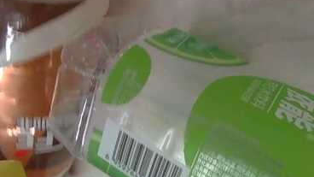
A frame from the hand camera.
- depth at the green-labelled bottle @ (243, 160): 0.091 meters.
- in-plane offset from the gripper axis to the green-labelled bottle @ (243, 160): 0.014 meters right / 0.005 meters up.
